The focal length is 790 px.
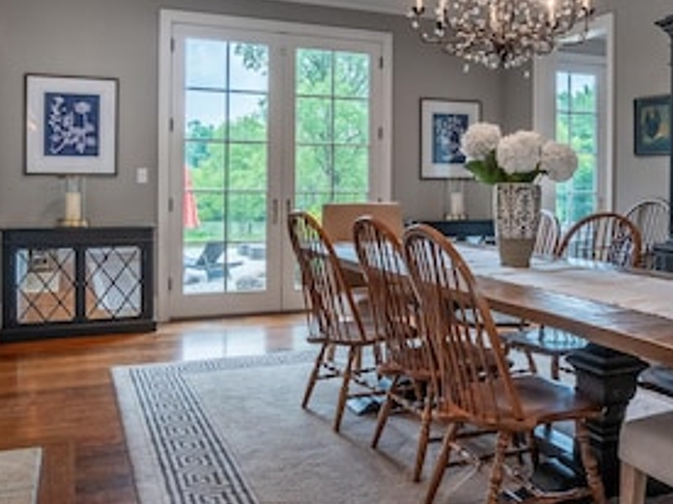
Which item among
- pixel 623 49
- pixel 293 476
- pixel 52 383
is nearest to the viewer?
pixel 293 476

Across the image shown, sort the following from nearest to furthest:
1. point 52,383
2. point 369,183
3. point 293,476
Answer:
point 293,476 < point 52,383 < point 369,183

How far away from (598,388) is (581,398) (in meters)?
0.08

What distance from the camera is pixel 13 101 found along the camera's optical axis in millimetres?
5769

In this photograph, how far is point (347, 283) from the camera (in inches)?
127

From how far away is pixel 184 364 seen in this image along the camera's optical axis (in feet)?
15.4

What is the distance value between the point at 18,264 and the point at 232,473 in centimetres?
313

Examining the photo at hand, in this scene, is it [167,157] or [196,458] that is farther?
[167,157]

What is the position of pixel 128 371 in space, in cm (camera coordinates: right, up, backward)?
(-111, -65, -456)

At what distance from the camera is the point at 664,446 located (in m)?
1.79

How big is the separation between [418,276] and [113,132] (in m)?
4.24

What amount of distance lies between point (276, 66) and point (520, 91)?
6.97ft

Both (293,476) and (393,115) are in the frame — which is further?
(393,115)

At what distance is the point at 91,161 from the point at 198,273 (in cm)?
112

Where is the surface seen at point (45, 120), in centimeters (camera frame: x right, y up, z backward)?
(-199, 93, -586)

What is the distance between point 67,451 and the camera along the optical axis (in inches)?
129

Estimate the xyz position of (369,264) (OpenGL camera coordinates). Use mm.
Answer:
(123, -41, -2711)

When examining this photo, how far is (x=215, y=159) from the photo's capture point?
6.21 metres

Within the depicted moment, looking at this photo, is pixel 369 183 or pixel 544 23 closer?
pixel 544 23

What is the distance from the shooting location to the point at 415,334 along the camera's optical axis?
8.92 feet

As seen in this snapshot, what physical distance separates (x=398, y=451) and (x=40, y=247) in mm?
3342

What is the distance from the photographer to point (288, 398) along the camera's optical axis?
390cm

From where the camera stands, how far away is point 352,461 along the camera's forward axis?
118 inches
